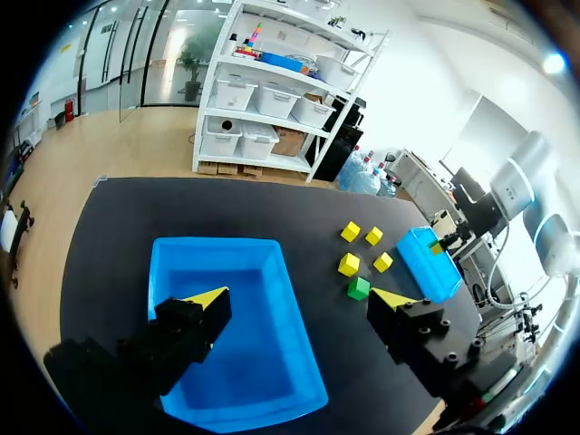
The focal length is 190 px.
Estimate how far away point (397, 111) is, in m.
2.035
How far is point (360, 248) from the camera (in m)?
0.432
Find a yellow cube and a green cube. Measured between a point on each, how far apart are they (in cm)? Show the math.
Yellow cube: at (349, 263), depth: about 34.7 cm
Green cube: at (359, 287), depth: about 31.7 cm
Difference across the image: about 4.2 cm
Depth difference = 34.7 - 31.7 = 3.0 cm
Total distance = sqrt(difference across the image^2 + depth difference^2) = sqrt(4.2^2 + 3.0^2) = 5.2 cm
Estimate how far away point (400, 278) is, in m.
0.420
